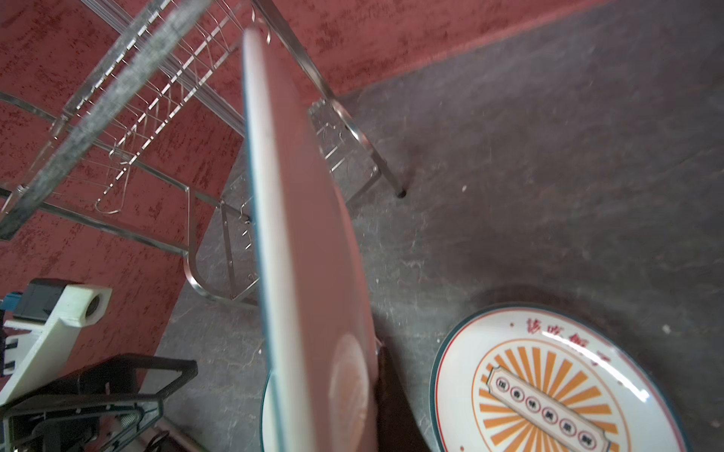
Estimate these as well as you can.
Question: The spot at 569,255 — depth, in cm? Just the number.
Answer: 28.4

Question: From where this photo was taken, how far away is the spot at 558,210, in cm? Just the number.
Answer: 30.7

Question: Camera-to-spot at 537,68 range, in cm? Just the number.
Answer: 39.5

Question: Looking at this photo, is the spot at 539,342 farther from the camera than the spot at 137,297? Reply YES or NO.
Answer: NO.

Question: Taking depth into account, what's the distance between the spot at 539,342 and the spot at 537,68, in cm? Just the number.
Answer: 37.8

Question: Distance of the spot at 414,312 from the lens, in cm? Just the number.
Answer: 34.1

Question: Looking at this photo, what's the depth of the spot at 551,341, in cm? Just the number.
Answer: 24.1

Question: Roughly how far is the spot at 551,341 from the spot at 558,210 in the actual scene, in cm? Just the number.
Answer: 14.8

